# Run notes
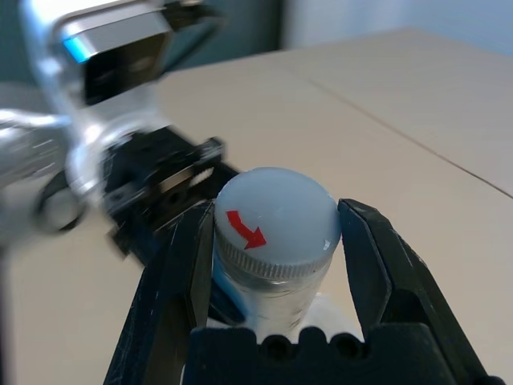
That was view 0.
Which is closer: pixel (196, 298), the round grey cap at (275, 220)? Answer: Pixel (196, 298)
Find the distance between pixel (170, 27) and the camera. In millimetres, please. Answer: 176 millimetres
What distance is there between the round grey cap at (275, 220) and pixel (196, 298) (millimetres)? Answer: 47 millimetres
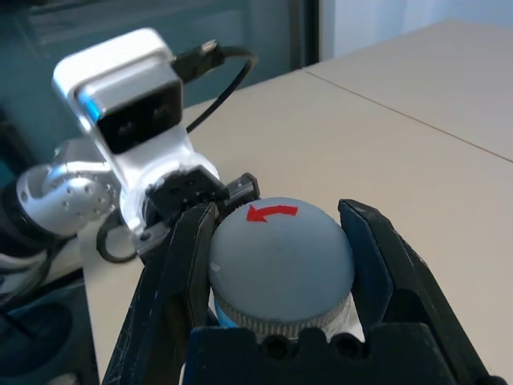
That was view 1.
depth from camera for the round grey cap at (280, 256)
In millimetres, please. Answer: 103 millimetres
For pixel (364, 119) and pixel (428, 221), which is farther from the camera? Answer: Pixel (364, 119)
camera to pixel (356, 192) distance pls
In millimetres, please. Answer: 460 millimetres
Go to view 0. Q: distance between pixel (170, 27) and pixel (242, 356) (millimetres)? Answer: 175 millimetres
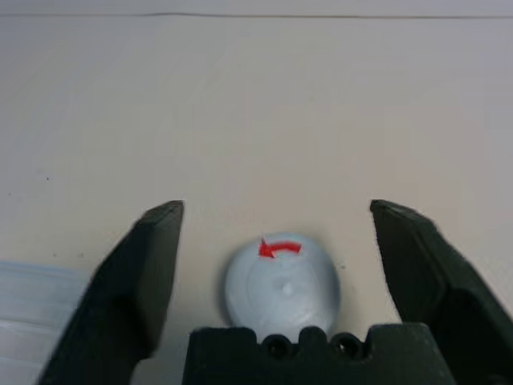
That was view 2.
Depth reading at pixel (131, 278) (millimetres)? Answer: 76 millimetres
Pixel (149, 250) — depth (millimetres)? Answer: 86 millimetres
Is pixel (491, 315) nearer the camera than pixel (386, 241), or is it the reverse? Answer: Pixel (491, 315)
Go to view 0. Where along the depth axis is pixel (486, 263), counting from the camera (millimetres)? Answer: 358 millimetres
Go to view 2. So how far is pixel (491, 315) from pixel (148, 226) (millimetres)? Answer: 89 millimetres
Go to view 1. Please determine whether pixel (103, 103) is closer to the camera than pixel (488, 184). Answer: Yes
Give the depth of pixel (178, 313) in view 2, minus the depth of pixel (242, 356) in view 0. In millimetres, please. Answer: 91 millimetres
